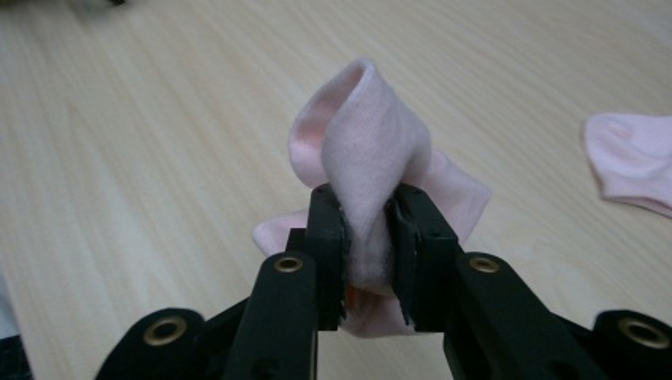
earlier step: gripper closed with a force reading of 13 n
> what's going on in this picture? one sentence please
a black two-fingered gripper is pinching a pale pink sock-like piece of fabric above a light wood-grain surface, with another pink piece lying off to the right.
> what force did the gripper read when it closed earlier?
13 n
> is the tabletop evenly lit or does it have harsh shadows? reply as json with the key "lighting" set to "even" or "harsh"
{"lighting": "even"}
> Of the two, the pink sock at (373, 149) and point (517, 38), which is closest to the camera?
Comparing how far the pink sock at (373, 149) and point (517, 38) are from the camera, the nearer is the pink sock at (373, 149).
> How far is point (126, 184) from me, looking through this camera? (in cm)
The depth of point (126, 184) is 21.7 centimeters.
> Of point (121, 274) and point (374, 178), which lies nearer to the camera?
Of the two, point (121, 274) and point (374, 178), the one nearest the camera is point (374, 178).
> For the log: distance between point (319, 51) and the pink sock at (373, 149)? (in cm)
The pink sock at (373, 149) lies at a distance from point (319, 51) of about 21.6 centimeters.
